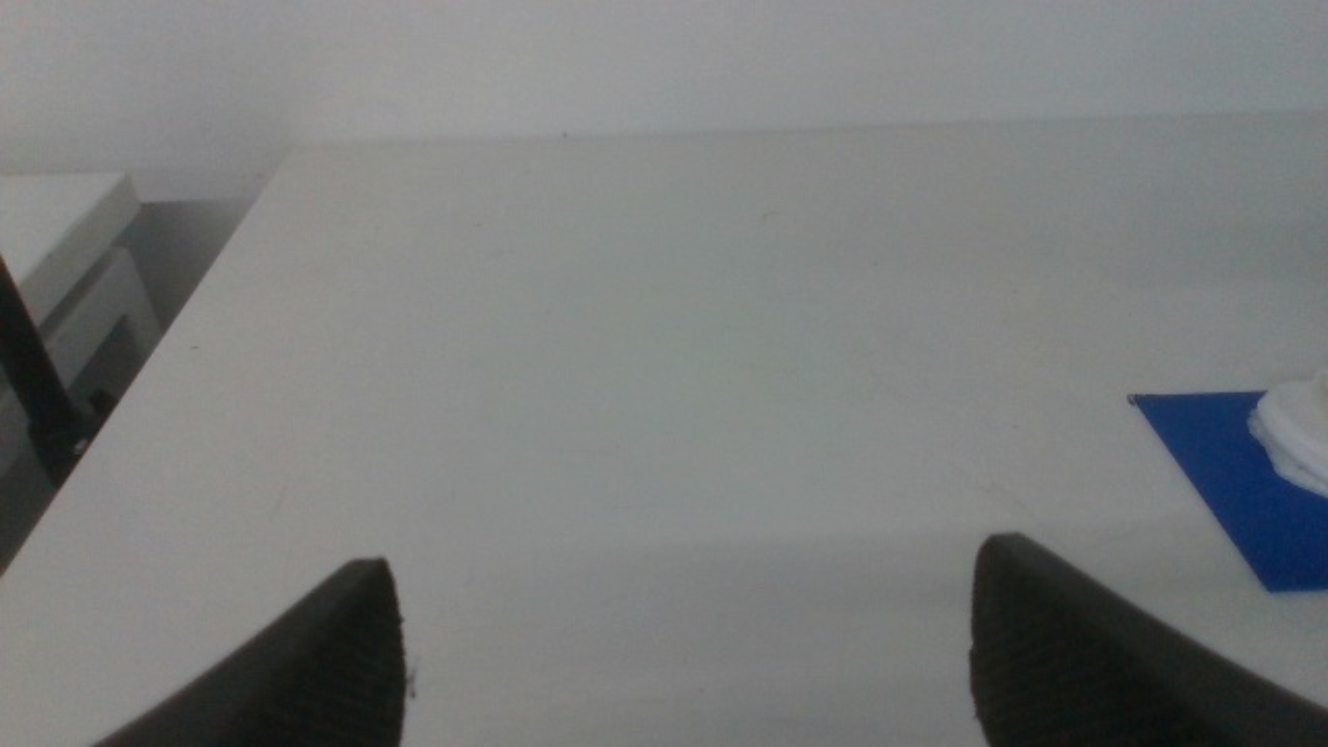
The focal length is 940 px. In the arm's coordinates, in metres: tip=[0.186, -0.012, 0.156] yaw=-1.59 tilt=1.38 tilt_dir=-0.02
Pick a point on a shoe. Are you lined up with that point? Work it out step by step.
Shoe: at (1295, 424)
Where the gripper would land, going straight down: below the picture
Error right in the picture ≈ 0.218 m
Error up in the picture ≈ 0.180 m
Picture right, in the arm's axes = (cos(yaw), sin(yaw)) = (cos(-1.59), sin(-1.59)) = (-0.019, -1.000)
Picture up, in the arm's axes = (-sin(yaw), cos(yaw)) = (1.000, -0.019)
Move = error right · picture right + error up · picture up = 0.218 · (-0.019, -1.000) + 0.180 · (1.000, -0.019) = (0.176, -0.221) m
New position = tip + move = (0.186, -0.012) + (0.176, -0.221) = (0.362, -0.233) m
Distance to move = √(0.176² + (-0.221)²) = 0.283 m
Lined up (within 0.02 m)? 0.283 ≥ 0.02, so no
